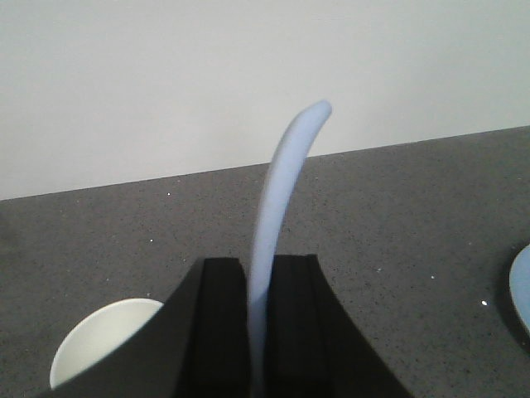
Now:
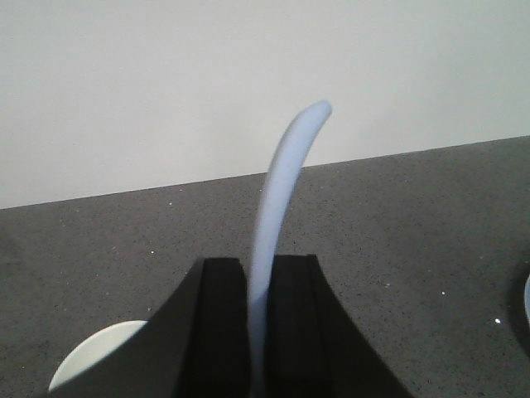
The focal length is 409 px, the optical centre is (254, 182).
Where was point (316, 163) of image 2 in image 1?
[312, 155]
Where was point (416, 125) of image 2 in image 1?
[408, 117]
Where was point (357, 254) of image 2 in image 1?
[350, 241]
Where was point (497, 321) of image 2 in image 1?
[483, 303]
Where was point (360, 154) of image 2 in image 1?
[354, 146]
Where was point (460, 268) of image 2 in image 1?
[449, 253]
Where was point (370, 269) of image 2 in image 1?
[362, 255]
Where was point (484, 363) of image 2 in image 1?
[471, 342]
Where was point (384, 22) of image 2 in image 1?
[377, 16]
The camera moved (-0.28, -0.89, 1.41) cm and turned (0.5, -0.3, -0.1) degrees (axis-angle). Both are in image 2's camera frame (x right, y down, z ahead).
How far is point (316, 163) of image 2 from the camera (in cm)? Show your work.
In image 1: (312, 155)
Lens distortion: small
Without the rotation = (312, 155) rotated by (-0.5, 0.3, 0.1) degrees = (314, 159)
Disparity in y = 159 − 163 = -4 px, too small to triangulate
Depth ≈ 69.8 cm
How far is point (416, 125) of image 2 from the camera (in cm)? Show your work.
In image 1: (408, 117)
Lens distortion: small
Without the rotation = (408, 117) rotated by (-0.5, 0.3, 0.1) degrees = (410, 121)
Disparity in x = 410 − 416 = -6 px, too small to triangulate
Depth ≈ 67.5 cm
